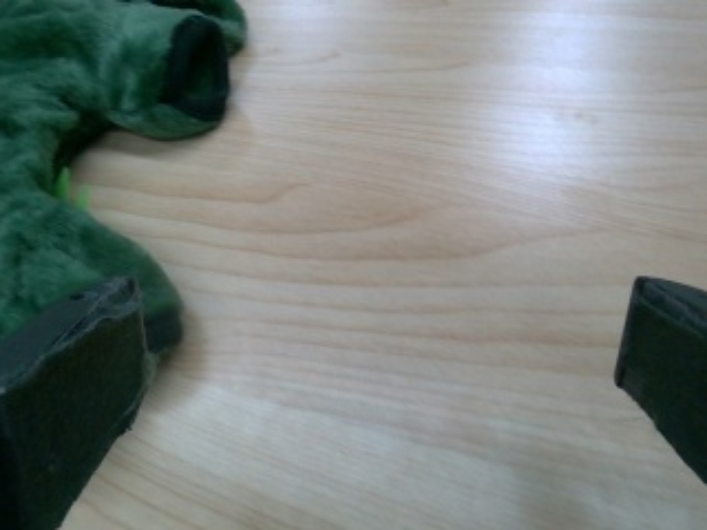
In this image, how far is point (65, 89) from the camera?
196 mm

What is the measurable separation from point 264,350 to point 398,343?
4.1cm

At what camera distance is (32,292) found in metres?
0.14

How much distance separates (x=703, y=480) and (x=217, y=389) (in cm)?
11.3

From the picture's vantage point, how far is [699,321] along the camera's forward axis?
7.2cm

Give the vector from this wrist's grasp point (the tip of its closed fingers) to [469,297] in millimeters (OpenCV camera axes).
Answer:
(30, 4, 38)

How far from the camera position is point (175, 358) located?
14.5 centimetres

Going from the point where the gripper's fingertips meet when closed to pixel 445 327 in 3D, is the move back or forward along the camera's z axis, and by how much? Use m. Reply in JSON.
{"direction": "forward", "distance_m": 0.033}

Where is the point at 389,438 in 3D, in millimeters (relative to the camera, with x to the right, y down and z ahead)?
(10, 46, 126)

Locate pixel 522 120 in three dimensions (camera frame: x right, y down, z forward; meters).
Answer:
(0.071, -0.061, 0.202)

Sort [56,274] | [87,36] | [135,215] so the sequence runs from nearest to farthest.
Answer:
[56,274]
[135,215]
[87,36]

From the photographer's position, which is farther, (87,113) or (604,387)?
(87,113)

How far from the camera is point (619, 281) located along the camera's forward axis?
150 mm

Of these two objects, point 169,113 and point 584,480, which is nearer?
point 584,480

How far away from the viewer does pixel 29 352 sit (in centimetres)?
6.0

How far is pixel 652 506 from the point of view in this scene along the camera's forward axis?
11.2 centimetres

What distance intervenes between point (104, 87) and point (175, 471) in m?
0.16

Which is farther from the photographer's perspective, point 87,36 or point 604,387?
point 87,36

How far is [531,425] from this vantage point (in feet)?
0.41

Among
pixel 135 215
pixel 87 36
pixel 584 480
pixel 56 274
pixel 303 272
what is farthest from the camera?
pixel 87 36

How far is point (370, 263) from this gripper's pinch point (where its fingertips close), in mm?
50

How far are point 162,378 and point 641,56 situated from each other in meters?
0.24

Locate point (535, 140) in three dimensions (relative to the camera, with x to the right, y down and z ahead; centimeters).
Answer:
(7.3, -5.0, 19.4)

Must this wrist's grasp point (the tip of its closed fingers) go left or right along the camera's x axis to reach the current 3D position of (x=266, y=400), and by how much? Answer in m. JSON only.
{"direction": "left", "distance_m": 0.031}

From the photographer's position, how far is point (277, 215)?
0.589 feet

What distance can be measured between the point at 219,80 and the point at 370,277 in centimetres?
12.8

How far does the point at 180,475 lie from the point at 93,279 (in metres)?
0.06
